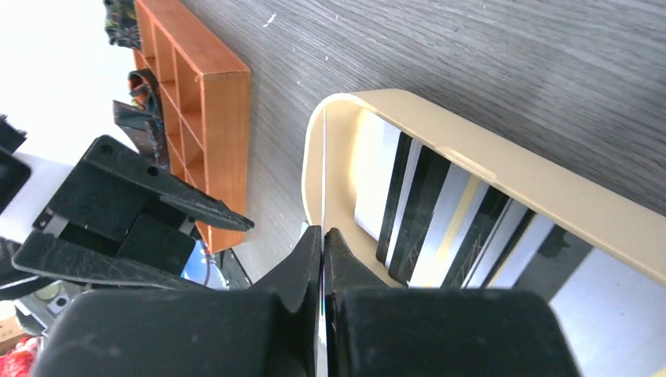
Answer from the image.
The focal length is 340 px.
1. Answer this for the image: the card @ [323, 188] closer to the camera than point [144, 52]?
Yes
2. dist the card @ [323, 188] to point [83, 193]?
6.4 inches
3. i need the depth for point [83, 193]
9.0 inches
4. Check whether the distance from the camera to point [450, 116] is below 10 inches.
Yes
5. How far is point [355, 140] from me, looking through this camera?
8.0 inches
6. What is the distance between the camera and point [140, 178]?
9.2 inches
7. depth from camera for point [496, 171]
4.4 inches
